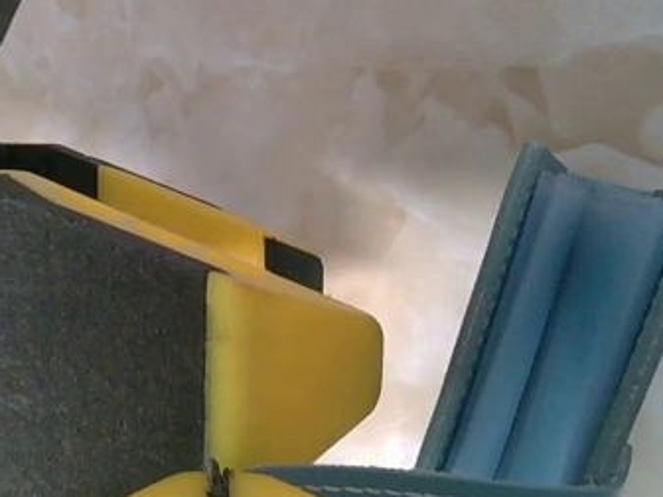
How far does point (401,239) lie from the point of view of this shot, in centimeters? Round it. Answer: ~21 centimeters
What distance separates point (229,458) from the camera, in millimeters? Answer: ~101 millimeters
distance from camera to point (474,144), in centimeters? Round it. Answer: ~20 centimeters
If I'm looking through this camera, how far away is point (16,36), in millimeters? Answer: ~319 millimeters
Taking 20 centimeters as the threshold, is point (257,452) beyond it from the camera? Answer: nope
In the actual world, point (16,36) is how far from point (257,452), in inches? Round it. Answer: ~11 inches
